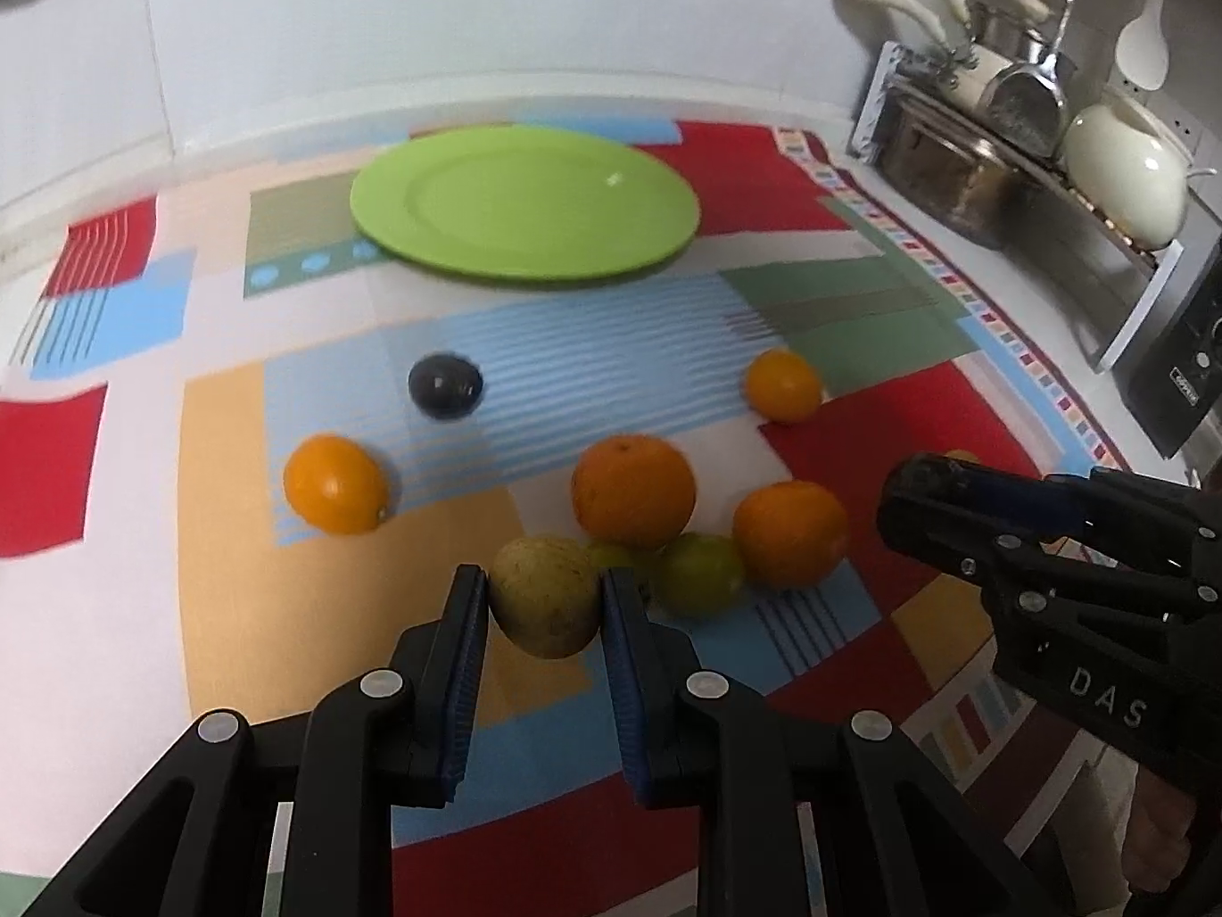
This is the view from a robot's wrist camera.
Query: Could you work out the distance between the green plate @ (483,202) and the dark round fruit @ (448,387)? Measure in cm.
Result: The distance is about 18.2 centimeters.
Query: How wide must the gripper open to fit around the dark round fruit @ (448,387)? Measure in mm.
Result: My estimate is 28 millimeters.
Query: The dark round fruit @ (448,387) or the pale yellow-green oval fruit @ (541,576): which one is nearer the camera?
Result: The closer one is the pale yellow-green oval fruit.
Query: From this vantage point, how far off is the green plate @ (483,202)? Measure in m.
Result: Approximately 0.325 meters.
